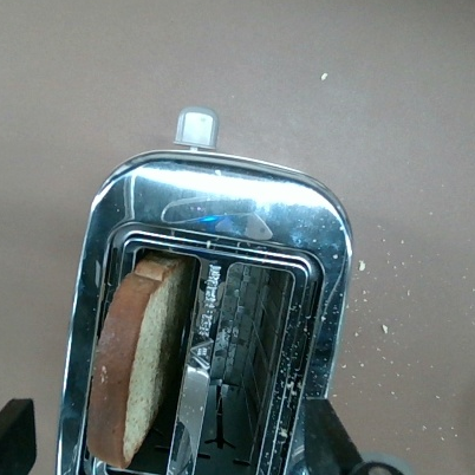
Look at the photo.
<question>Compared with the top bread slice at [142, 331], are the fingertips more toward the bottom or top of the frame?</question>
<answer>Bottom.</answer>
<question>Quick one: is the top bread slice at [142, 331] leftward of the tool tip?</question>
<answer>Yep.</answer>
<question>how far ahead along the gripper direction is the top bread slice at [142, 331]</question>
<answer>2.2 in.</answer>
